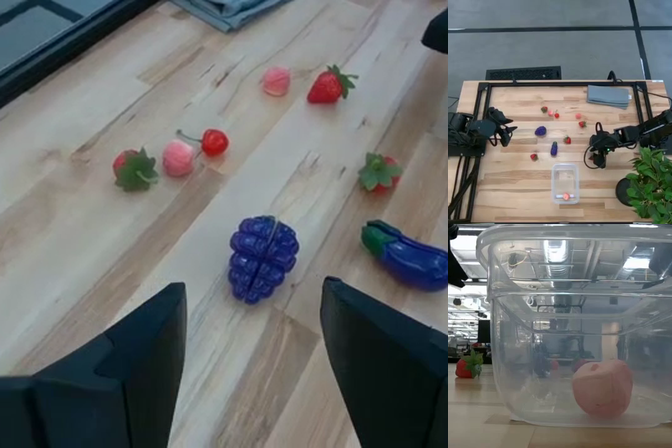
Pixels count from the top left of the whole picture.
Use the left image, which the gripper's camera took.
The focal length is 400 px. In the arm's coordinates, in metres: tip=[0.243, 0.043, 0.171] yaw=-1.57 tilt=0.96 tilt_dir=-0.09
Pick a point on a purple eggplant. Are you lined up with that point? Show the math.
Purple eggplant: at (411, 259)
Spot straight below the gripper: (196, 419)
Gap right in the picture ≈ 0.156 m
Gap up in the picture ≈ 0.108 m
Picture right, in the arm's axes = (cos(yaw), sin(yaw)) = (cos(-1.57), sin(-1.57)) = (0.001, -1.000)
Picture up, in the arm's axes = (-sin(yaw), cos(yaw)) = (1.000, 0.001)
Move = gap right * picture right + gap up * picture up = 0.156 * (0.001, -1.000) + 0.108 * (1.000, 0.001) = (0.108, -0.156) m
New position = tip + move = (0.243, 0.043) + (0.108, -0.156) = (0.351, -0.113) m
Distance to move = sqrt(0.108^2 + (-0.156)^2) = 0.190 m
Lined up (within 0.02 m)? 0.190 >= 0.02, so no
